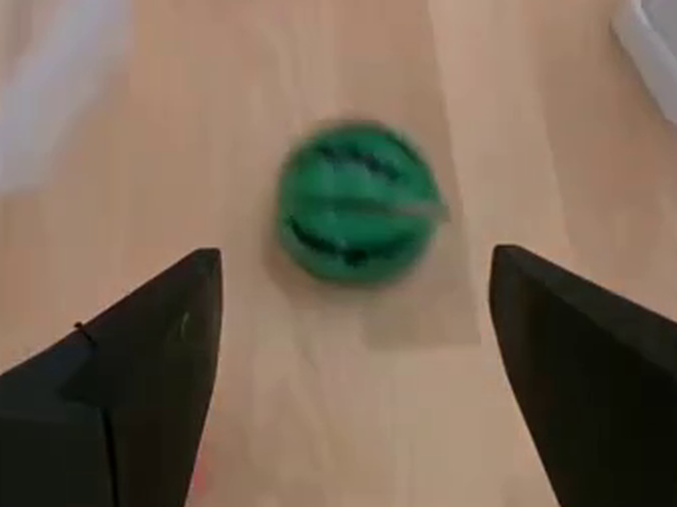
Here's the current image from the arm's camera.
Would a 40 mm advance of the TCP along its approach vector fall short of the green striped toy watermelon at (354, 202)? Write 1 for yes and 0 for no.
1
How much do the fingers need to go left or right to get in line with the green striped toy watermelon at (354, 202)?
Something like 10 mm to the right.
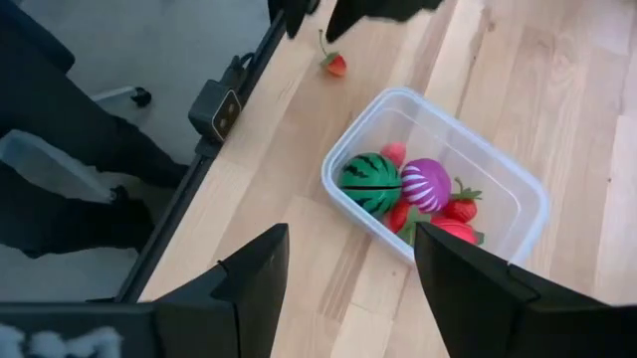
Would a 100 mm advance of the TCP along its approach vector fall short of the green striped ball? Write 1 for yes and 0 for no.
1
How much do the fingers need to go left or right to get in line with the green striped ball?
Something like 31 mm to the right.
